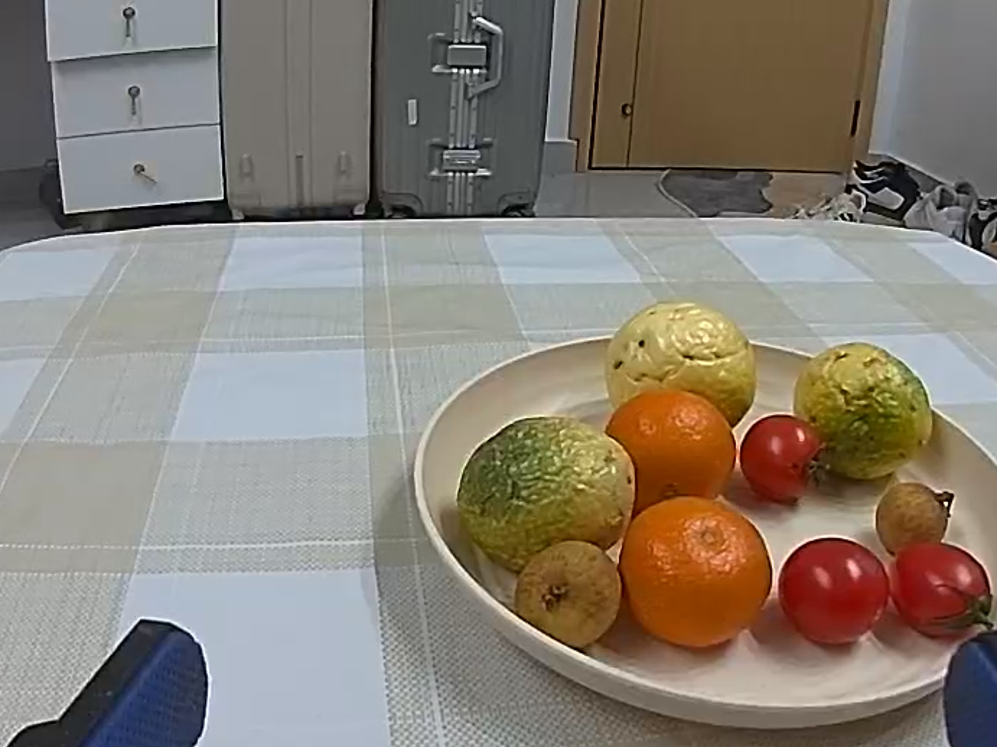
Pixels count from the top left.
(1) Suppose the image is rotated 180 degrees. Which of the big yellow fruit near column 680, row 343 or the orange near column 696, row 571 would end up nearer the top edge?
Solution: The orange
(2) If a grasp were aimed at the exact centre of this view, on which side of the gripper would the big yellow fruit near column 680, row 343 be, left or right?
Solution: Right
